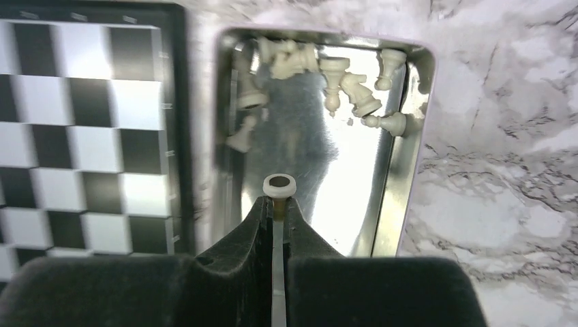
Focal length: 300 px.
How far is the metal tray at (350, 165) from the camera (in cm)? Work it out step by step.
Actual size ~ 13.2 cm
Edges: (214, 130), (417, 152)
Apparent size = sqrt((417 - 214)**2 + (152 - 130)**2) = 204 px
Distance from the camera = focal length * actual size / apparent size = 300 * 13.2 / 204 = 19.4 cm
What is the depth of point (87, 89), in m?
0.193
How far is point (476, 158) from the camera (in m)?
0.208
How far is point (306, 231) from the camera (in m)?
0.098
